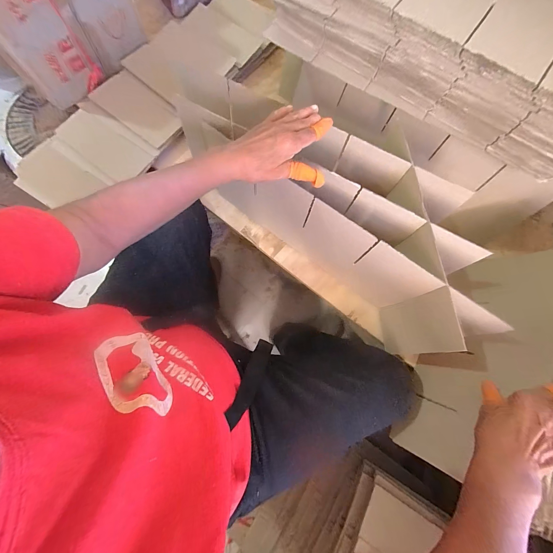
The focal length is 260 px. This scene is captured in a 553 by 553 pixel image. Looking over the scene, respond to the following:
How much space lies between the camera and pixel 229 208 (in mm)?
595

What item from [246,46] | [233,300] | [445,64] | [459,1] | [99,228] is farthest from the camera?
[233,300]

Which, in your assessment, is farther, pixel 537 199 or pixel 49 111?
pixel 49 111

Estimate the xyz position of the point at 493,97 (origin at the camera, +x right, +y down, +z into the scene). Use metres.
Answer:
(0.306, -0.253, 0.370)

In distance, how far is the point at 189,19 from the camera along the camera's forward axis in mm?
667

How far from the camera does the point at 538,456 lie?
10.80 inches

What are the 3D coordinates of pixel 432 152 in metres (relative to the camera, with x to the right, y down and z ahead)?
(0.303, -0.241, 0.511)

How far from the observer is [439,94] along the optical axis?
15.99 inches

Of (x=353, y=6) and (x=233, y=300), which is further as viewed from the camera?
(x=233, y=300)

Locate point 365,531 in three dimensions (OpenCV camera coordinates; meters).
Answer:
(0.158, 0.450, 0.465)

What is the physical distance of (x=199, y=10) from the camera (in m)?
0.667

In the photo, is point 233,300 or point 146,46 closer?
point 146,46

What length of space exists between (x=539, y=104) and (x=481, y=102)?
0.066 m

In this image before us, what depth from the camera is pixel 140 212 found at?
1.095 ft

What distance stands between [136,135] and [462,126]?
0.635 m

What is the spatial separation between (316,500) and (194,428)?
577mm

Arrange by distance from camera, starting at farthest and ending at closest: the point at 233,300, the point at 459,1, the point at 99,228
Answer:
the point at 233,300 > the point at 459,1 > the point at 99,228

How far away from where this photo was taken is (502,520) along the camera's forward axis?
24.3 cm

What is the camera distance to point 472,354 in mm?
432

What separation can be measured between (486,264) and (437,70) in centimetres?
33.5

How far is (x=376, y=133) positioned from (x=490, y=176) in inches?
9.01

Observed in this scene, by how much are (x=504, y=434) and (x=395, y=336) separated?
216 mm

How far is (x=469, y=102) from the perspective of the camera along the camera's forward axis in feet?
1.268
